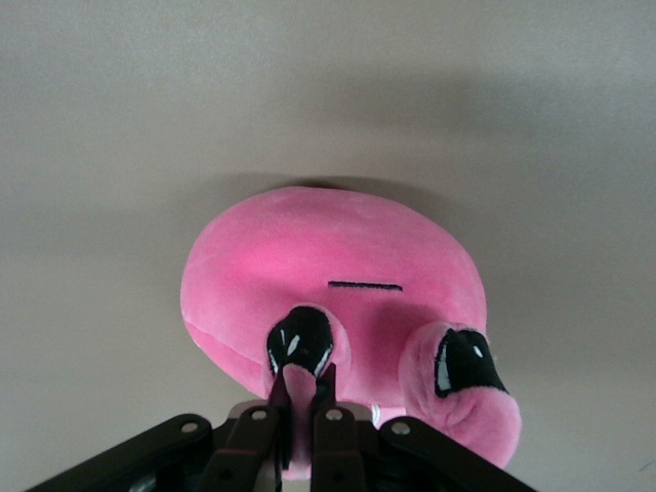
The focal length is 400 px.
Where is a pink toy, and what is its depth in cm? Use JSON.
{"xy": [303, 279], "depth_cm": 18.4}
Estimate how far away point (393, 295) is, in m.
0.181
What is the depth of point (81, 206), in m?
0.291
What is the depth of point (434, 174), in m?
0.287
